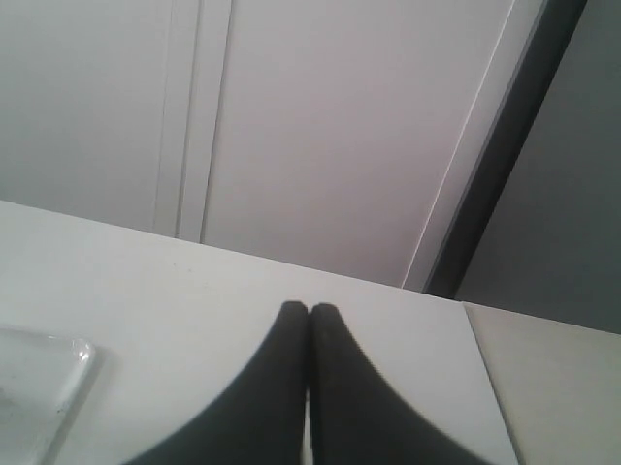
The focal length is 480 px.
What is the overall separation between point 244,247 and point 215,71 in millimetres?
455

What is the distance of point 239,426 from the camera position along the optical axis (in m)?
0.066

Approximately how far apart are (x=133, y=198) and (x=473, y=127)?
0.843m

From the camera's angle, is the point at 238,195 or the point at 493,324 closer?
the point at 493,324

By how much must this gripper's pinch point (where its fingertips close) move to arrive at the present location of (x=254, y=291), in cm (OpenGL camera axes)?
(-7.6, -7.8, -54.9)

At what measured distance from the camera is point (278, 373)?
0.272 feet

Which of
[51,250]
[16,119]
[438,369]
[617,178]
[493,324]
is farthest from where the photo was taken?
[16,119]

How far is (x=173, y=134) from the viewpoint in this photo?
114.6 cm

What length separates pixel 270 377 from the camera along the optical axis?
0.081 m

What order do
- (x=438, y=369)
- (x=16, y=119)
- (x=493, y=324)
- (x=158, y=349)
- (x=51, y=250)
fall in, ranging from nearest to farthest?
(x=158, y=349), (x=438, y=369), (x=51, y=250), (x=493, y=324), (x=16, y=119)

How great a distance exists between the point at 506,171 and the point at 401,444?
105.9 cm

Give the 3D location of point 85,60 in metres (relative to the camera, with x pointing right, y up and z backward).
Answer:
(-0.503, 0.344, -1.088)

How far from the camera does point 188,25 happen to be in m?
1.036

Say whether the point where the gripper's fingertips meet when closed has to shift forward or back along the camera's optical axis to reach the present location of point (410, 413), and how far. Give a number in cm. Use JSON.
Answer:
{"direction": "back", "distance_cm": 4.8}

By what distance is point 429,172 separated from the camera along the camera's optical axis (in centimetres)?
111.4

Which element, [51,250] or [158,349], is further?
[51,250]

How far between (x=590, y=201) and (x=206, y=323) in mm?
830

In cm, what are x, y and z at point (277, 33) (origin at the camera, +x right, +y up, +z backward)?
(-6.9, 38.4, -102.8)

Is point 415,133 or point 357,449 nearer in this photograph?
point 357,449

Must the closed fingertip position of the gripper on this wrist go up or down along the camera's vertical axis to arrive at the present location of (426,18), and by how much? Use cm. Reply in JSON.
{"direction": "up", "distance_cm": 42.7}

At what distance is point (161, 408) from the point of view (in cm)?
47.7

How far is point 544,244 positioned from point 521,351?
44.7 cm

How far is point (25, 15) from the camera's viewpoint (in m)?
1.056

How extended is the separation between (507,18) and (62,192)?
3.676 ft

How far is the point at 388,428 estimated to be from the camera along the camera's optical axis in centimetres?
6.8

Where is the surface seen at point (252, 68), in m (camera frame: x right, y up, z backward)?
(-0.125, 0.321, -1.063)

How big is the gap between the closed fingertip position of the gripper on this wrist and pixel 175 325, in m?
0.499
